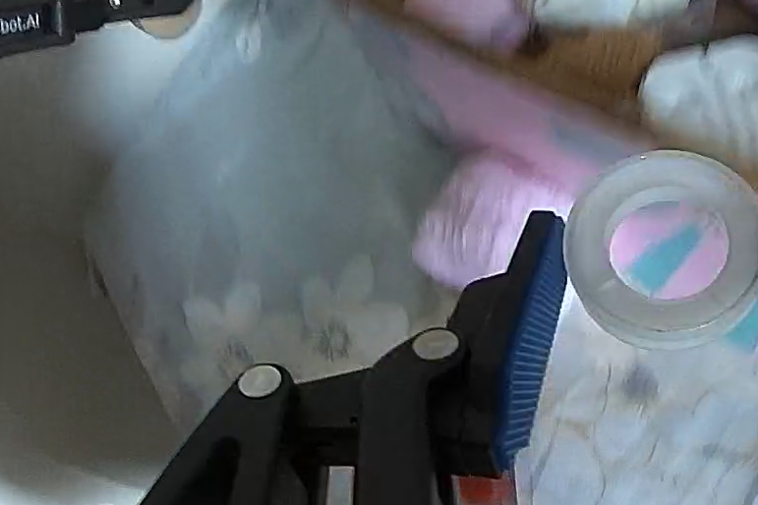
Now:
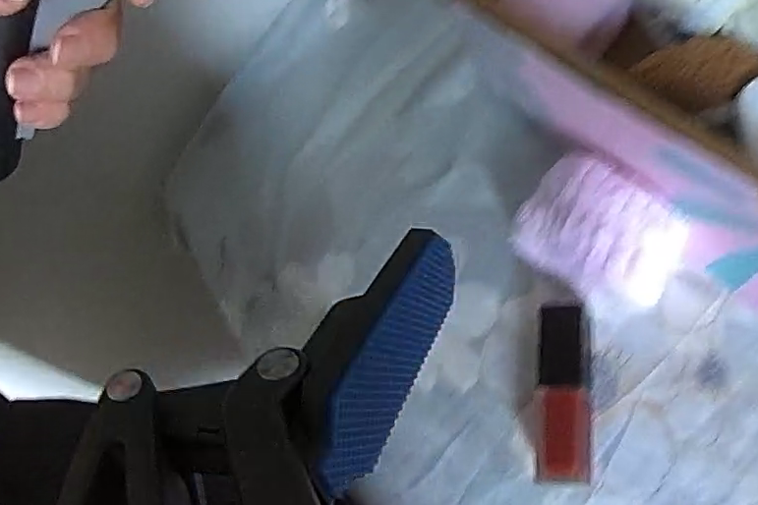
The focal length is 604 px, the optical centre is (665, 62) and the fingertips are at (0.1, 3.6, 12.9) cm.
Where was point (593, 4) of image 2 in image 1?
[492, 7]
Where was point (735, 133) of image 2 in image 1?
[640, 121]
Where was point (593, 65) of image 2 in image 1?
[493, 64]
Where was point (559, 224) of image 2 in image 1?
[459, 229]
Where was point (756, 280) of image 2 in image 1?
[678, 277]
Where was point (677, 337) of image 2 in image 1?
[598, 348]
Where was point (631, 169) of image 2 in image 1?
[531, 166]
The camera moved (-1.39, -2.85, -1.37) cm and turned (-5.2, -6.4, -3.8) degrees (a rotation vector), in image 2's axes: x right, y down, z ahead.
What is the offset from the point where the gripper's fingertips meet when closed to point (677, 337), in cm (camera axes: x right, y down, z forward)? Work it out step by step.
Match in image 1: (598, 348)
Lens distortion: significant, but it mostly cancels in the depth
Without the rotation = (598, 348) rotated by (5.2, 6.4, 3.8) degrees = (651, 279)
Disparity in y = 279 − 337 = -58 px
Pixels from centre = 279 − 62 = 217 px
Depth = (focal length × move down − pixels from centre × move ahead) ÷ disparity = (604 × (-2.85) − 217 × (-1.37)) ÷ (-58) = (-1721.4 − (-297.29)) ÷ (-58) = -1424.11 ÷ (-58) = 24.6 cm
Right of the camera ≈ 0.5 cm
Down from the camera ≈ 12.1 cm
Offset = (right, down, depth) − fingertips = (0.5, 12.1, 24.6) − (0.1, 3.6, 12.9) = (0.4, 8.5, 11.7) cm
Between the fingers? no
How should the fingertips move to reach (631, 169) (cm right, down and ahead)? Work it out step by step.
Match in image 1: (531, 166)
Lens distortion: small
Without the rotation = (531, 166) rotated by (5.2, 6.4, 3.8) degrees = (597, 102)
Disparity in y = 102 − 169 = -67 px
Pixels from centre = 102 − 62 = 40 px
Depth = (focal length × move down − pixels from centre × move ahead) ÷ disparity = (604 × (-2.85) − 40 × (-1.37)) ÷ (-67) = (-1721.4 − (-54.8)) ÷ (-67) = -1666.6 ÷ (-67) = 24.9 cm
Right of the camera = (x − centre x) × depth ÷ focal length = (631 − 665) × 24.9 ÷ 604 = -1.4 cm
Down from the camera = (y − centre y) × depth ÷ focal length = (169 − 62) × 24.9 ÷ 604 = 4.4 cm
Offset = (right, down, depth) − fingertips = (-1.4, 4.4, 24.9) − (0.1, 3.6, 12.9) = (-1.5, 0.8, 12.0) cm
Between the fingers? no
